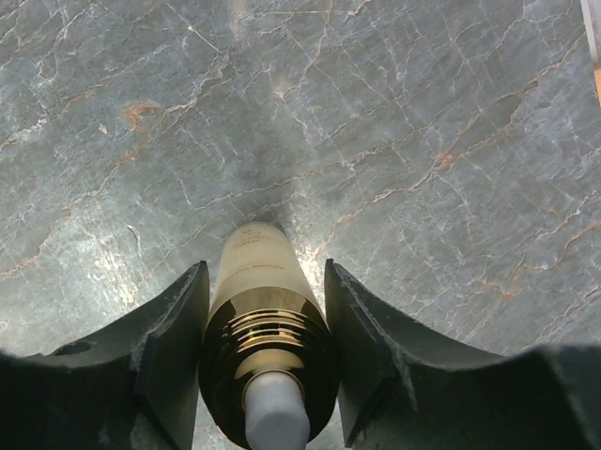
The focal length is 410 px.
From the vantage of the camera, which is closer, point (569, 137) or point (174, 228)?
point (174, 228)

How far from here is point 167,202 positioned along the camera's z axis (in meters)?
0.232

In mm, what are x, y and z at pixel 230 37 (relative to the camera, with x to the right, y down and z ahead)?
(-39, -103, 219)

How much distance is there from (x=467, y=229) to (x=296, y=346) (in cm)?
19.5

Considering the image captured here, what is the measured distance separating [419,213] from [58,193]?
0.700 ft

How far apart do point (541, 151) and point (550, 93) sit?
34 millimetres

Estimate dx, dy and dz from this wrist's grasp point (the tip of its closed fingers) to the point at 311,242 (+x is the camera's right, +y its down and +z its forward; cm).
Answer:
(1.8, -0.7, 10.0)

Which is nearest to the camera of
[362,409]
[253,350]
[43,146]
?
[362,409]

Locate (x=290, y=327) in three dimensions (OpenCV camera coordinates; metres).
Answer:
(-0.003, 0.026, 0.103)

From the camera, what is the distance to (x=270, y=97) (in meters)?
0.229

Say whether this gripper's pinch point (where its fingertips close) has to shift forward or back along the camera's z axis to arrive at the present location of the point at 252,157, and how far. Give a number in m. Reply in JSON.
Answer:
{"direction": "forward", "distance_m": 0.085}

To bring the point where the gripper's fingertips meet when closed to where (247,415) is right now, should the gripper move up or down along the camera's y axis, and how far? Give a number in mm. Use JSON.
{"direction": "down", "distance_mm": 25}

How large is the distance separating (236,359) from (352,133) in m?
0.171

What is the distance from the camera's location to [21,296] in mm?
230

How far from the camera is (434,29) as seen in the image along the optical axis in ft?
0.769

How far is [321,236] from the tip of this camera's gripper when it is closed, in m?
0.104

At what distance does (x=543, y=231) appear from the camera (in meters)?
0.270

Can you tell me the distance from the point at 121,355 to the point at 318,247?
0.190 m

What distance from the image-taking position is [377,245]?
10.05 inches

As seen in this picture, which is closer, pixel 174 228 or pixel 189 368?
pixel 189 368

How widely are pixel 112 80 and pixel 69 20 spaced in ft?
0.119

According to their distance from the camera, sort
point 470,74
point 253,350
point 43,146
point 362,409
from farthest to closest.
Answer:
point 470,74
point 43,146
point 253,350
point 362,409

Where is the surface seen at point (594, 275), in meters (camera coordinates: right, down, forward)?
(0.195, 0.033, 0.282)

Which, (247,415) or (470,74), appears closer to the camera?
(247,415)

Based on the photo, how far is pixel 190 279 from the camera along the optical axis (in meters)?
0.120

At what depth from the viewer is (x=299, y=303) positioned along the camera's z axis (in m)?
0.113

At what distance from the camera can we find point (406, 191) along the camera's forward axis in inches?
9.89
